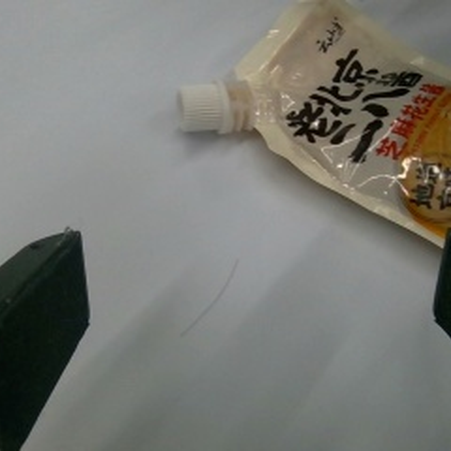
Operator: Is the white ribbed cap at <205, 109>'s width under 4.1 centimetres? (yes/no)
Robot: yes
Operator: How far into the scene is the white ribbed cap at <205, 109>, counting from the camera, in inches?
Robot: 6.0
